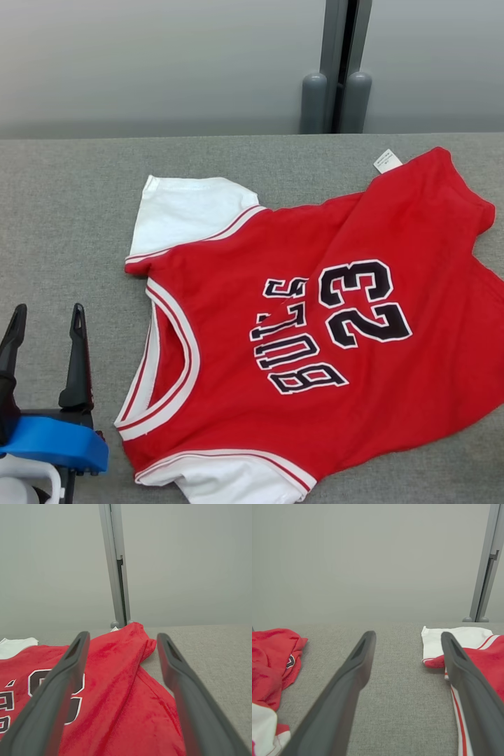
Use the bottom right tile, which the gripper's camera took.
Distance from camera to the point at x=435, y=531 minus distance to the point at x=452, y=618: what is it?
about -13.9 cm
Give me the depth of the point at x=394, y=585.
about 64.3 cm
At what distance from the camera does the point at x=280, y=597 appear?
about 75.1 cm
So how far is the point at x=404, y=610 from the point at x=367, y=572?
about 20.1 cm
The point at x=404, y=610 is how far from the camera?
about 68.7 cm
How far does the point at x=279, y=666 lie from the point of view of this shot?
about 27.5 cm
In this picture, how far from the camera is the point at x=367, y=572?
about 63.8 cm
